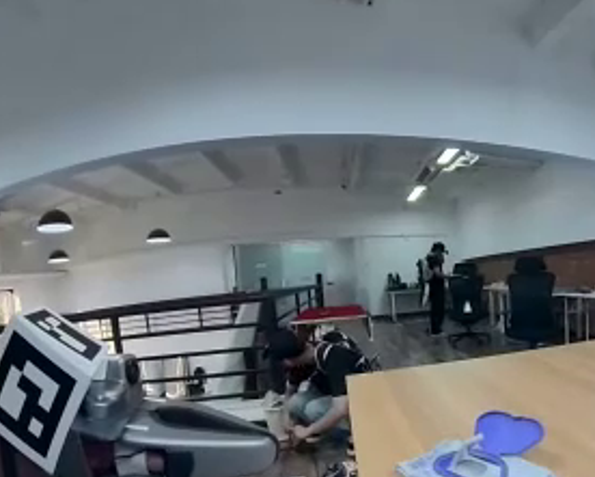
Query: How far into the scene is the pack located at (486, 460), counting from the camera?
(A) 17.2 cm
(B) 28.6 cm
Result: (B) 28.6 cm
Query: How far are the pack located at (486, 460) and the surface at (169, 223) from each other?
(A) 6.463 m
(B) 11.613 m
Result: (A) 6.463 m
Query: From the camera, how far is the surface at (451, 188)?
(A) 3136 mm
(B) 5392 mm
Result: (B) 5392 mm
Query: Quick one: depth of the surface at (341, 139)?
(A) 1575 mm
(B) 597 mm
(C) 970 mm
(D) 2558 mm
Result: (D) 2558 mm
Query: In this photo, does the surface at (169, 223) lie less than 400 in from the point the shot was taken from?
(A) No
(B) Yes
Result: (B) Yes
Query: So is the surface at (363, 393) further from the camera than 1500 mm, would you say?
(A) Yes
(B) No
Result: (B) No
